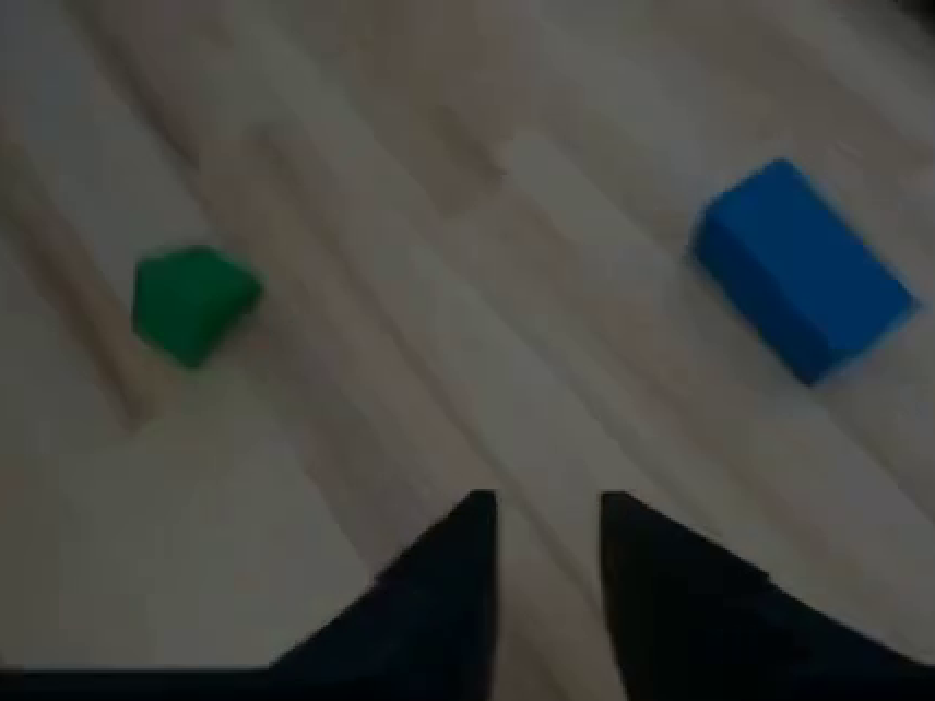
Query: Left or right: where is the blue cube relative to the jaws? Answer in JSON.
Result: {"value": "right"}
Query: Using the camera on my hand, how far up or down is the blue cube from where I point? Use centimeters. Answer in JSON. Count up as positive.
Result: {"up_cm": 1.3}
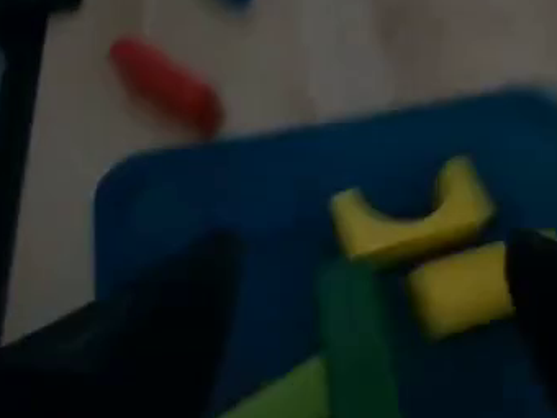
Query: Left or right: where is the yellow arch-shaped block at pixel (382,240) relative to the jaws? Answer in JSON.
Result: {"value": "right"}
